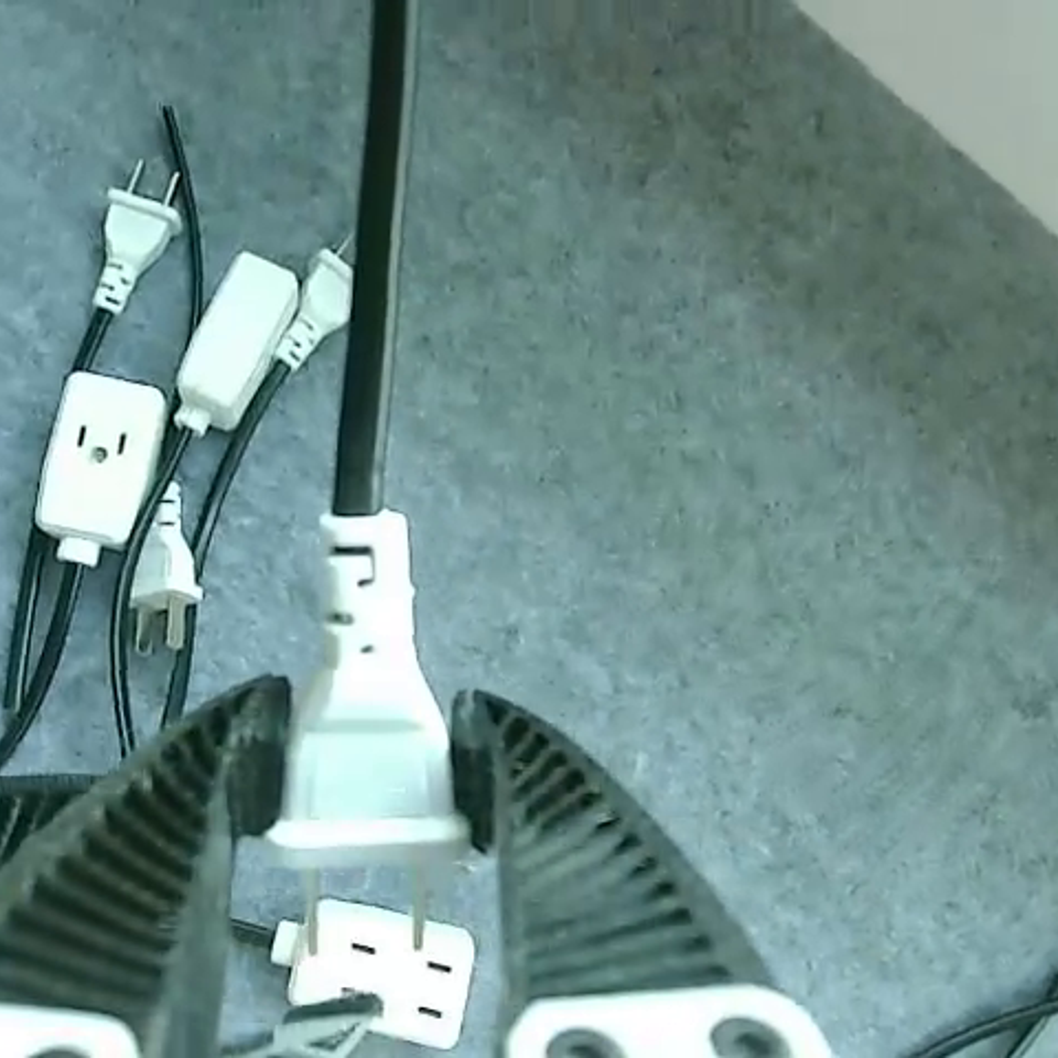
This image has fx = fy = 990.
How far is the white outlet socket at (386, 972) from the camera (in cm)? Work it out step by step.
Physical size: about 5.7 cm
Opposite edges: (274, 945), (469, 992)
Size in the image = sqrt((469 - 274)^2 + (992 - 945)^2) = 201 px
Depth = focal length * physical size / size in the image = 990 * 5.7 / 201 = 28.1 cm
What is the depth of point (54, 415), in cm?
32.2
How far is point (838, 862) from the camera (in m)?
0.32
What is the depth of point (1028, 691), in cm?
34.2
